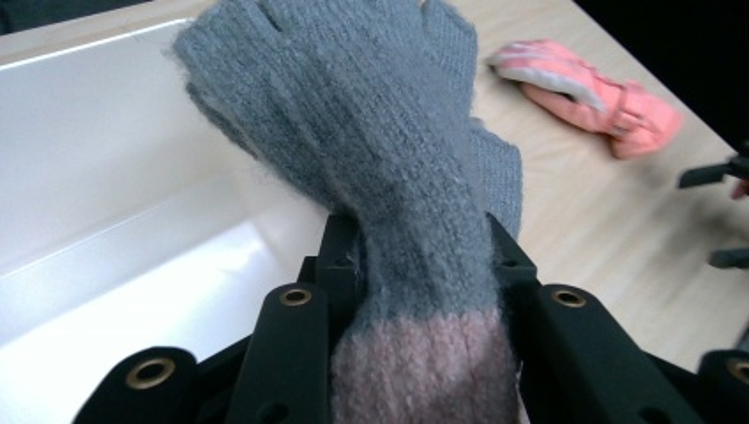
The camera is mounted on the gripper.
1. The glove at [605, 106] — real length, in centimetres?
My estimate is 19.5 centimetres.
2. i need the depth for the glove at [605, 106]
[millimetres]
Close to 405 millimetres.
